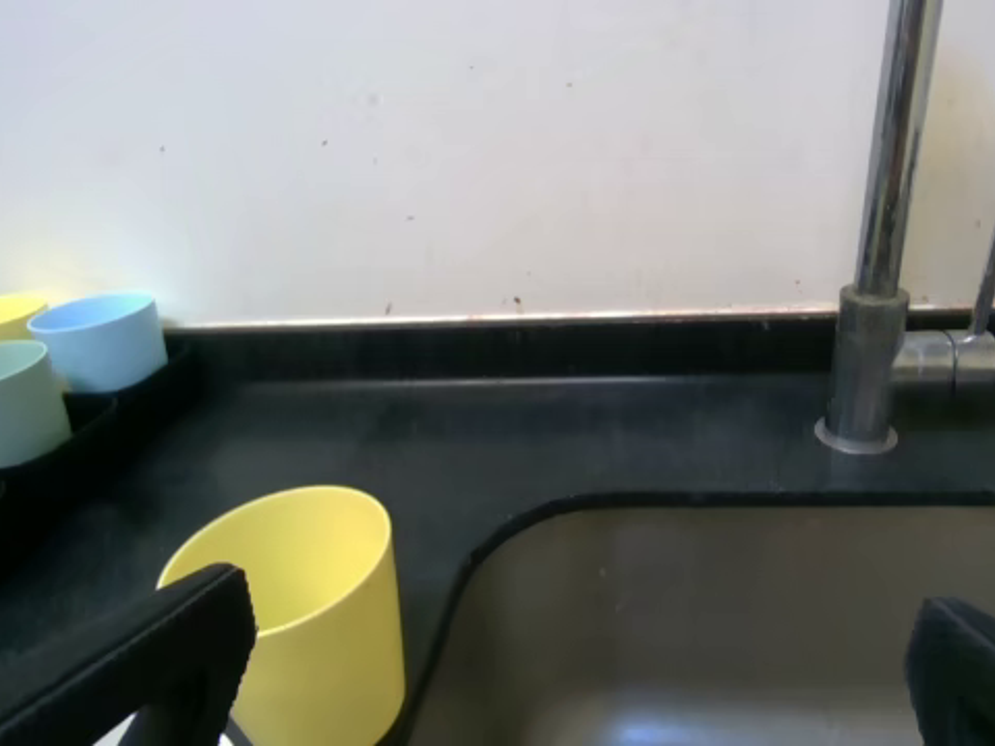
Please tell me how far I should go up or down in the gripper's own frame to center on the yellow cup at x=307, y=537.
0.107 m down
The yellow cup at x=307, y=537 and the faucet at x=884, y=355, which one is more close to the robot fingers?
yellow cup
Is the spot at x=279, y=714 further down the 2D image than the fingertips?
yes
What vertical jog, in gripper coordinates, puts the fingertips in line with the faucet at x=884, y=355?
0.097 m down
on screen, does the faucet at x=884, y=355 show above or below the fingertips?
above
